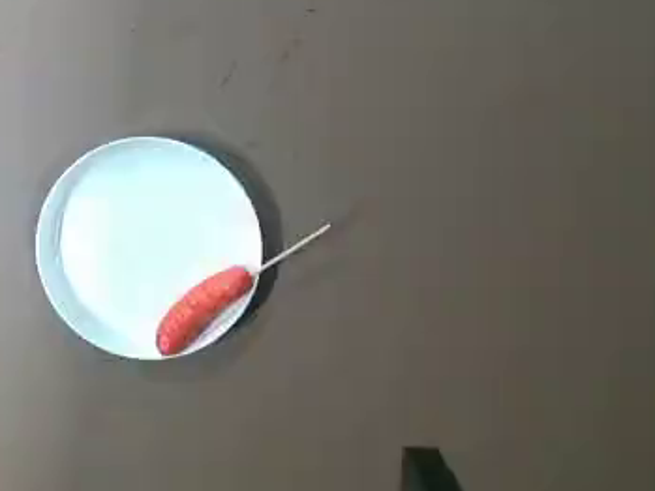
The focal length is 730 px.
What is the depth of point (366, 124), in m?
0.583
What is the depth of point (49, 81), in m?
0.589
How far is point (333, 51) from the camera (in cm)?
57.7
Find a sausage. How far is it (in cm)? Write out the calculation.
Position in the image: (222, 289)
Edges: (158, 346), (245, 266)
Size in pixels = √((245 − 158)² + (346 − 266)²) = 118 px
Real size ≈ 9.5 cm
Distance = focal length × real size / size in pixels = 730 × 9.5 / 118 = 58.8 cm
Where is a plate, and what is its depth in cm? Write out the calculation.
Position in the image: (147, 216)
Edges: (61, 315), (220, 163)
Size in pixels = √((220 − 61)² + (315 − 163)²) = 220 px
Real size ≈ 18.0 cm
Distance = focal length × real size / size in pixels = 730 × 18.0 / 220 = 59.7 cm
